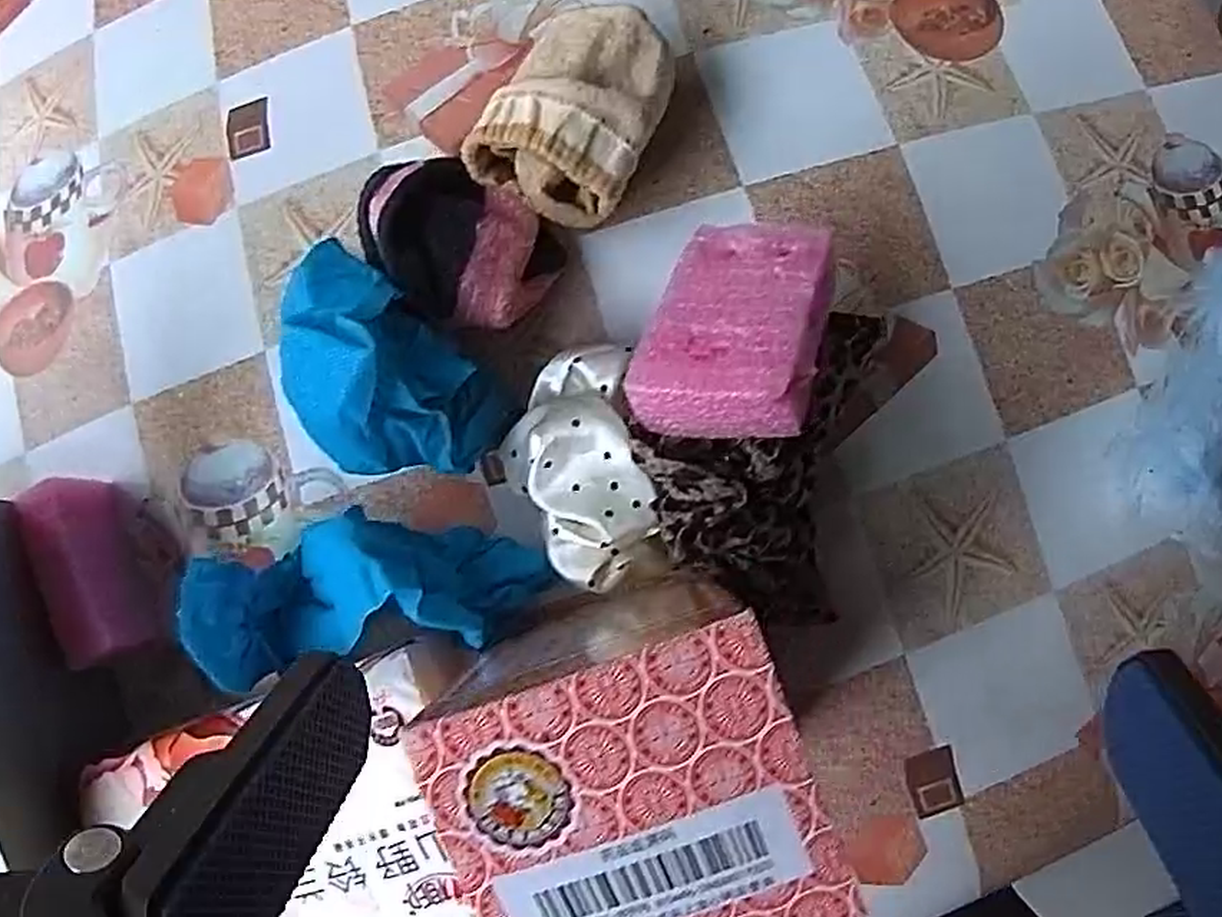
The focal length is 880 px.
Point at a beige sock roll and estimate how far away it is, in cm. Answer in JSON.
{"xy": [572, 119], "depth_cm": 26.9}
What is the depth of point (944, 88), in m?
0.345
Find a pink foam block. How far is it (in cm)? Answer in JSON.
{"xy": [745, 327], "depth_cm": 23.3}
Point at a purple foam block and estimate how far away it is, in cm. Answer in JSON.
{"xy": [85, 564], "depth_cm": 25.0}
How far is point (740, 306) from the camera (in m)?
0.239
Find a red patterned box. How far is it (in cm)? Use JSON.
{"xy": [644, 808], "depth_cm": 16.0}
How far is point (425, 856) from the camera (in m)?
0.232
